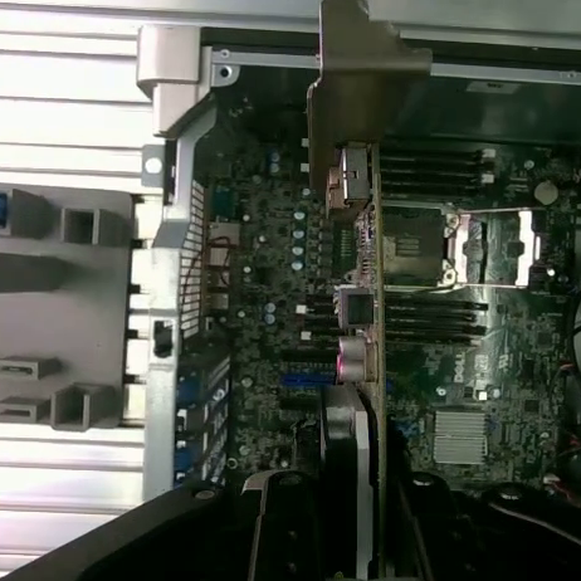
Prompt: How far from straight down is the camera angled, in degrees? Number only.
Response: 5

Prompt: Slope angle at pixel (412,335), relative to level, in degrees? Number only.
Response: 3

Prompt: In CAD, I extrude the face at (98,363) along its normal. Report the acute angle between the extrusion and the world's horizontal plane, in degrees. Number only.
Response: 88

